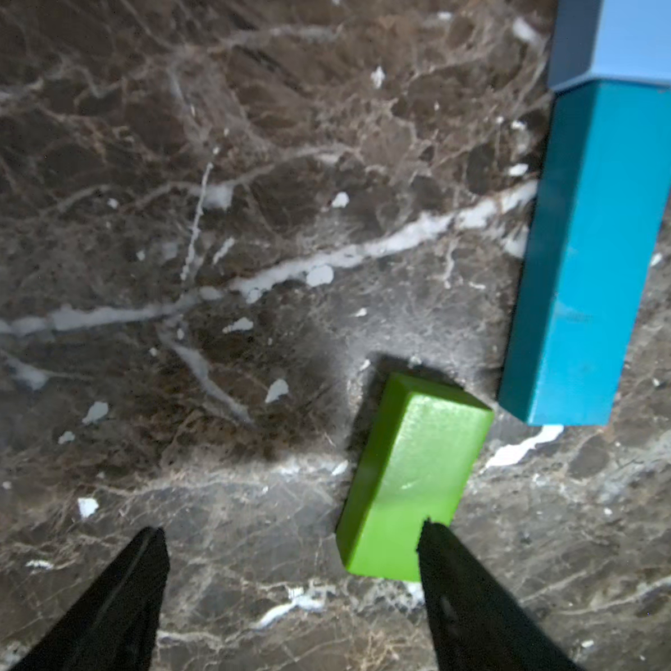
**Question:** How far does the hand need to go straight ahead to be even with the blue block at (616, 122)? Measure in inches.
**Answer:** around 1.9 in

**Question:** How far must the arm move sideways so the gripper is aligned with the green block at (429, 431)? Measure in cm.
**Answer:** right by 4.2 cm

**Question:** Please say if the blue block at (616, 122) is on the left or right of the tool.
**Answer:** right

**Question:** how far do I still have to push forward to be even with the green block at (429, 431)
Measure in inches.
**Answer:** around 1.0 in

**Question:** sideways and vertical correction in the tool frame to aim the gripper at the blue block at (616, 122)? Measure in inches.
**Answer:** right by 3.4 in; up by 3.5 in

